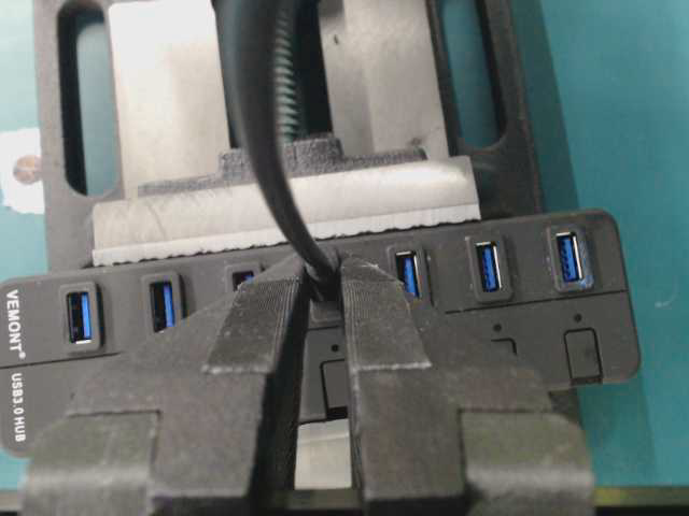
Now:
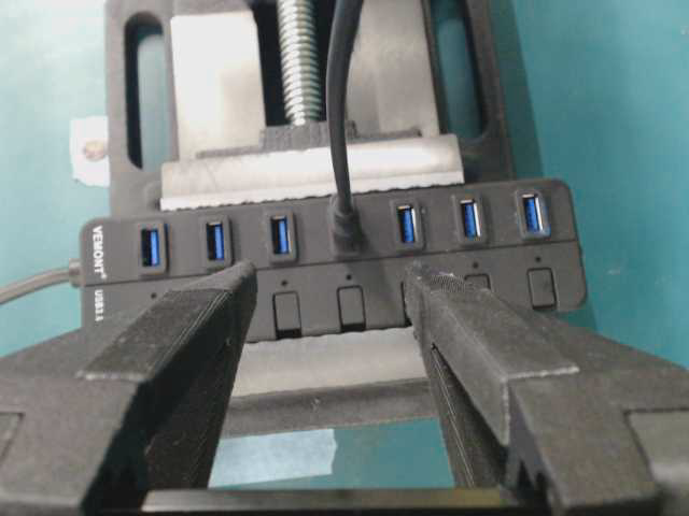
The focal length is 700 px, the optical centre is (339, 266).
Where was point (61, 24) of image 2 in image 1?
out of view
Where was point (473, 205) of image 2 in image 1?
[492, 249]
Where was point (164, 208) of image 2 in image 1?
[97, 262]
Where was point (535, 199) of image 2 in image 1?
[572, 238]
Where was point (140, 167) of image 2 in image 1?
[83, 191]
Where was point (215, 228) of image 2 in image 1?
[164, 287]
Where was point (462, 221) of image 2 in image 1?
[479, 271]
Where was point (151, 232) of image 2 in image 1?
[81, 296]
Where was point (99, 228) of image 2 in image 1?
[14, 292]
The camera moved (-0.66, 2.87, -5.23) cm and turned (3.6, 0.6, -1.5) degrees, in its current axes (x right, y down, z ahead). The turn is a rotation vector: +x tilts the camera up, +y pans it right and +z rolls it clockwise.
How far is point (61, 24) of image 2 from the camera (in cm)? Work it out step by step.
Match in image 1: out of view, so can't triangulate
Depth ≈ 31.4 cm
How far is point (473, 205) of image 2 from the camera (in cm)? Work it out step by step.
Match in image 1: (492, 249)
Lens distortion: small
Without the rotation = (492, 249) rotated by (-3.6, -0.6, 1.5) degrees = (484, 297)
Disparity in y = 297 - 205 = 92 px
Pixels from centre = 297 - 266 = 31 px
Depth = (focal length · move down - pixels from centre · move ahead) / disparity = (700 · 2.87 - 31 · (-5.23)) / 92 = (2009 - (-162.13)) / 92 = 2171.13 / 92 = 23.6 cm
